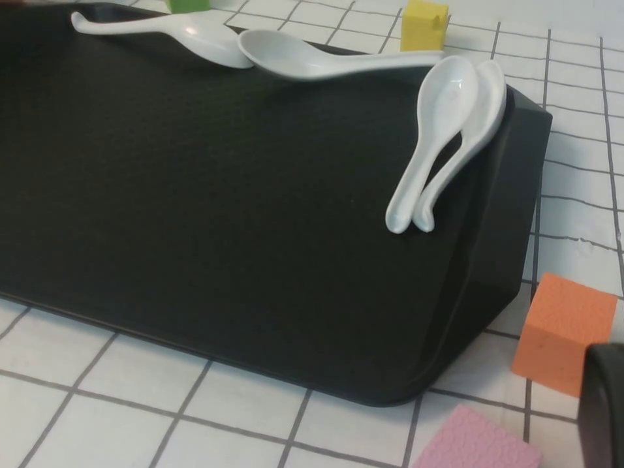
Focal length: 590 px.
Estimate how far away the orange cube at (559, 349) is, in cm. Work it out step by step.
Real size ≈ 5.0 cm
Opposite edges: (547, 386), (582, 285)
Size in pixels = √((582 − 547)² + (386 − 285)²) = 107 px
Depth = focal length × real size / size in pixels = 590 × 5.0 / 107 = 27.6 cm
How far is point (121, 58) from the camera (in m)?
0.495
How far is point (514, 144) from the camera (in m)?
0.386
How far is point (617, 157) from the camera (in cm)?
43.9
